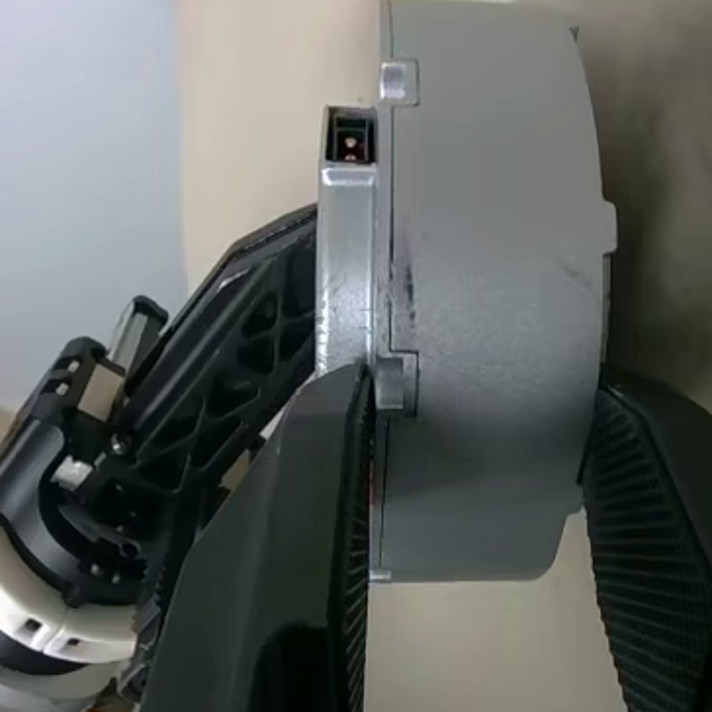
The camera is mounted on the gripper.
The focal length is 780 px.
Tell me how long the motor housing is, end to end.
Answer: From one end to the other, the motor housing is roughly 0.077 m.
The motor housing — how wide is it in reality?
Answer: The motor housing measures 0.033 m across.
